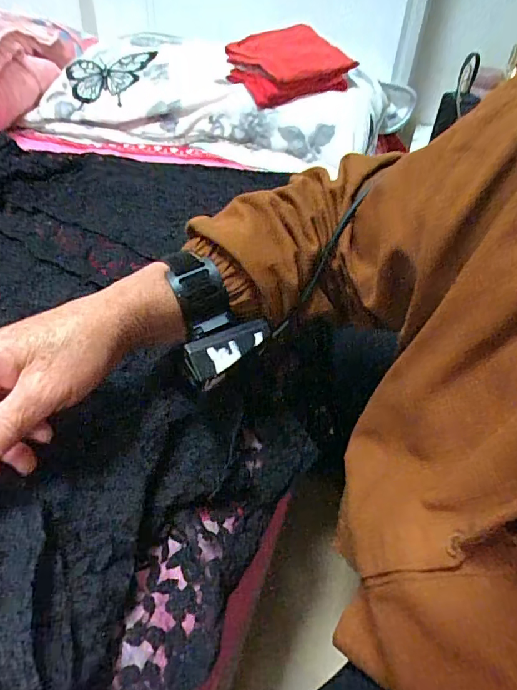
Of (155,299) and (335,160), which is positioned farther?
(335,160)

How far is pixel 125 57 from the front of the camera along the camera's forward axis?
0.848m

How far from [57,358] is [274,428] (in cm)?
20.1

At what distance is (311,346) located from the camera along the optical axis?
38.6cm

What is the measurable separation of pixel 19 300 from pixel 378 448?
1.231 feet

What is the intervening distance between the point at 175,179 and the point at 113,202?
0.106m

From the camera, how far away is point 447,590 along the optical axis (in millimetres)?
232

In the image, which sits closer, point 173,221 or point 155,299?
point 155,299

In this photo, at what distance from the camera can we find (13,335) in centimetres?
27.0

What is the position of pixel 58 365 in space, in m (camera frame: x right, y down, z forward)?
(-0.121, 0.012, 0.267)

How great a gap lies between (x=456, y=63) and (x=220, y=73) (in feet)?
1.572

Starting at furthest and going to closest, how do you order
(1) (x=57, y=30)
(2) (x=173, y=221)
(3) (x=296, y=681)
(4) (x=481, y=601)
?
(1) (x=57, y=30) > (3) (x=296, y=681) > (2) (x=173, y=221) > (4) (x=481, y=601)

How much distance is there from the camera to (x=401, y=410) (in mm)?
304

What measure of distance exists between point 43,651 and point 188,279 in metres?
0.230

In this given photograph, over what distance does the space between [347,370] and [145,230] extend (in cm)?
33.2

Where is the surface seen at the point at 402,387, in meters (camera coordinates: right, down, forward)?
(0.098, 0.029, 0.300)

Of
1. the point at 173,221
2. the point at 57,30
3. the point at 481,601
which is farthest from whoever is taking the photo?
the point at 57,30

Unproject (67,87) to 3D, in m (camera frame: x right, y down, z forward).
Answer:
(-0.351, -0.472, 0.809)

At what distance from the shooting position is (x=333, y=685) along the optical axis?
15.91 inches

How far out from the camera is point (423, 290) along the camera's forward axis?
27.5 centimetres

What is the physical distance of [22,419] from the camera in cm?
26.6

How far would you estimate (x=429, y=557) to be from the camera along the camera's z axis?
0.247 metres

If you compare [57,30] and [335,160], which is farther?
[57,30]
